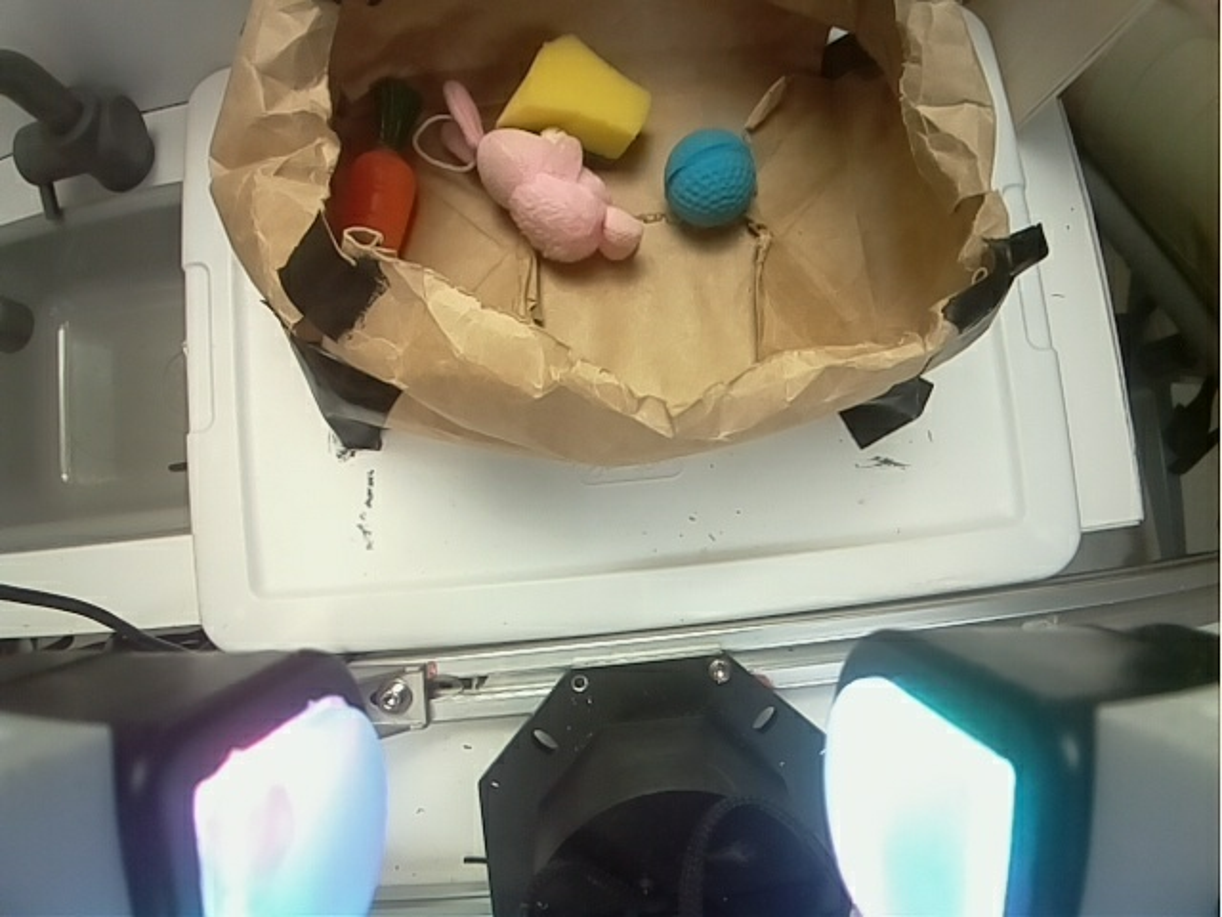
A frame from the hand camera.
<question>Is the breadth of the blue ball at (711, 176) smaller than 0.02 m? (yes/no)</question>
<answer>No.</answer>
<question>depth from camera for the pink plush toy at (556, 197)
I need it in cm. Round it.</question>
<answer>Roughly 25 cm from the viewpoint.</answer>
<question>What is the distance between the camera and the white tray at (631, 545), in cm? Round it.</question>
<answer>Estimated at 28 cm.</answer>
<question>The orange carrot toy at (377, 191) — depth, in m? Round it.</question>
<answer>0.27 m, roughly.</answer>
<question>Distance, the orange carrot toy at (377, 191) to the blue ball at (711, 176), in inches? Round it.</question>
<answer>It's about 6 in.</answer>
